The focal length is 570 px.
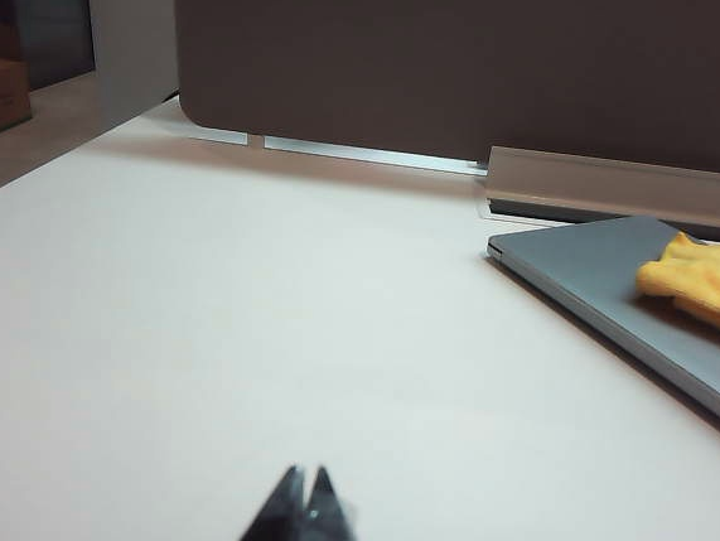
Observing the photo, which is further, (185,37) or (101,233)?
(185,37)

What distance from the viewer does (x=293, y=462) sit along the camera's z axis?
313 mm

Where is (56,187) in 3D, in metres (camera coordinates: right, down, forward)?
(-0.331, -0.091, 0.628)

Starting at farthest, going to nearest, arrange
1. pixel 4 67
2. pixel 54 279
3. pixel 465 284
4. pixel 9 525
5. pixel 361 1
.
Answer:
1. pixel 4 67
2. pixel 361 1
3. pixel 465 284
4. pixel 54 279
5. pixel 9 525

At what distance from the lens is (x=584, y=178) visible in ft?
2.420

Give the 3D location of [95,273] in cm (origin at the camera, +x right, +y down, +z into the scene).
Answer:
(-21.7, 0.2, 47.2)

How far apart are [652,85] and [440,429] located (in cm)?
57.3

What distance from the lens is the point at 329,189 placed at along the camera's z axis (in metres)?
0.696

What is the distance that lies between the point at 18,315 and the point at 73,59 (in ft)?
13.015

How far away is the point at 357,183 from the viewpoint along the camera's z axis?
2.393ft

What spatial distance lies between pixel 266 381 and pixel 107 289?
0.170 m

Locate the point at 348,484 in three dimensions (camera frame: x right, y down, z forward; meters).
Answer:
(-0.006, 0.112, 0.302)

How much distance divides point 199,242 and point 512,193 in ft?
1.381

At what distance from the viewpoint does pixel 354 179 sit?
73.9cm

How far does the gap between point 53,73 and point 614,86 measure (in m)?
3.835

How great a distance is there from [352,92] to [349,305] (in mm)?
404

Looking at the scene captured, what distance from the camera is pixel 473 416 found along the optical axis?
0.357 m

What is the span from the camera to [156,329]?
40.8cm

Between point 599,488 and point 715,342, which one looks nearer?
point 599,488

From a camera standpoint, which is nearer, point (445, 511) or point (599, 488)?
point (445, 511)

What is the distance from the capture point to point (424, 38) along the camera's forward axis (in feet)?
2.340

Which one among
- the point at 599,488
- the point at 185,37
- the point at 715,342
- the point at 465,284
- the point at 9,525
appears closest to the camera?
the point at 9,525

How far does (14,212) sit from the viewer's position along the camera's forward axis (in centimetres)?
56.2
